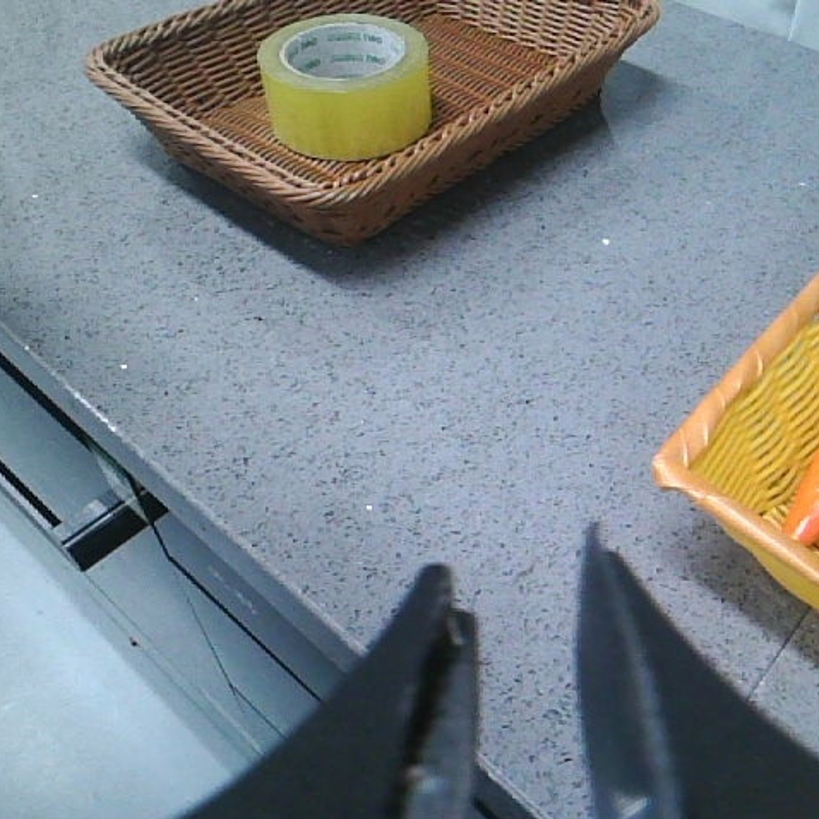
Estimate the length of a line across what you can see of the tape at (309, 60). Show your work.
Actual size ≈ 10.3 cm
Opposite edges: (267, 92), (427, 81)
Size in the image = √((427 - 267)² + (92 - 81)²) = 160 px
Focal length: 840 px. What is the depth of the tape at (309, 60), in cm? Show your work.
Distance from the camera = focal length · actual size / size in the image = 840 · 10.3 / 160 = 54.1 cm
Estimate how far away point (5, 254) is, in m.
0.506
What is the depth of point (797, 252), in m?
0.528
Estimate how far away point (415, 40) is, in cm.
56.5
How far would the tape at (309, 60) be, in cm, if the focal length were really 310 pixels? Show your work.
Distance from the camera = focal length · actual size / size in the image = 310 · 10.3 / 160 = 20.0 cm
